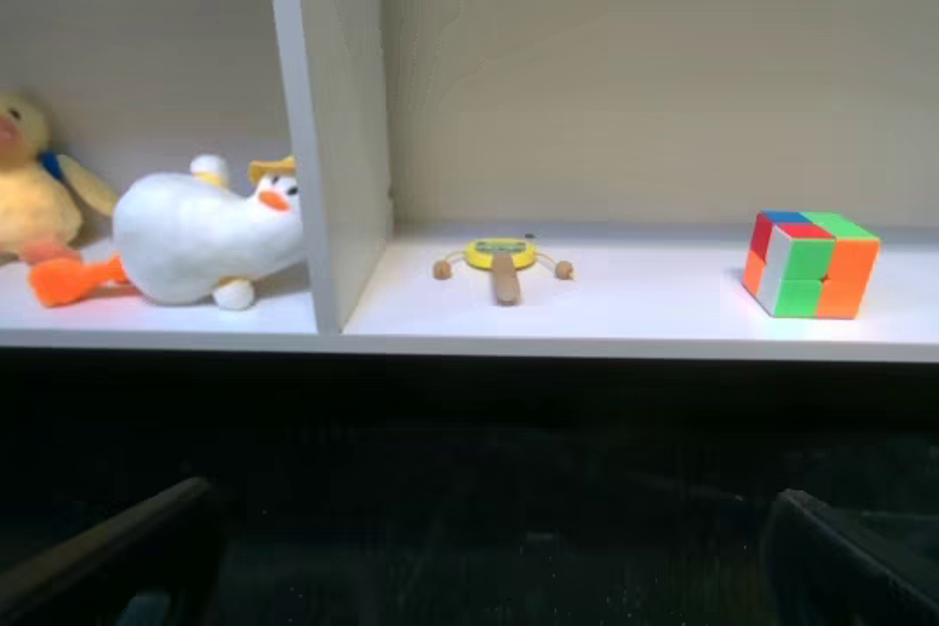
Question: What's the remaining forward stroke to the colourful cube? Roughly is fine. Reply in plain English.
Answer: The remaining forward travel before the fingers are even with the colourful cube is 22 cm.

Question: fingers to the small wooden rattle drum how far
Roughly is fine. Reply in plain English.
Answer: Right now, the small wooden rattle drum is 29 cm from the gripper tips.

Question: How far away does the white plush goose sit from the point where this was shot? Roughly is fine. Reply in plain English.
Answer: The white plush goose is at a depth of 31 cm.

Question: What side-to-side motion aligns the claw with the white plush goose? Roughly is fine. Reply in plain English.
Answer: For the fingers to line up with the white plush goose, the hand should shift 16 cm to the left.

Question: If I'm looking through this camera, how far away is the yellow plush duck? Roughly is fine. Reply in plain English.
Answer: From the look of it, the yellow plush duck is 38 cm from the camera.

Question: Whether the yellow plush duck is to the gripper's right.
Answer: no

